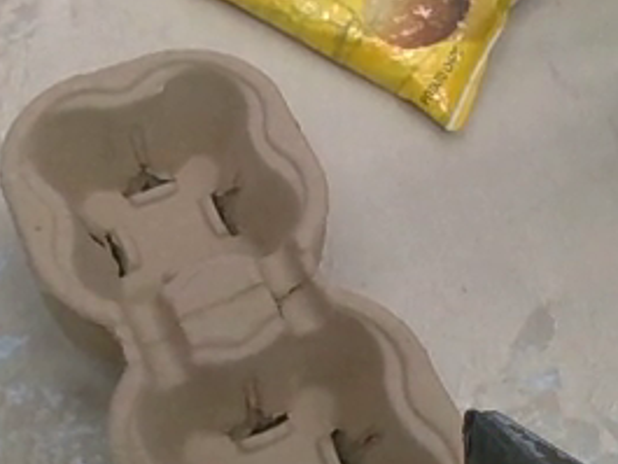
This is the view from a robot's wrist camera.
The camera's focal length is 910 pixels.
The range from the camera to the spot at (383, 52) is 43.5 centimeters.
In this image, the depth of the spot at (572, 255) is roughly 42.1 centimeters.
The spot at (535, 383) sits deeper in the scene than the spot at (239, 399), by 8.2 centimeters.
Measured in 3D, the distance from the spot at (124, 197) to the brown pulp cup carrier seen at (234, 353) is 9.6 centimeters.
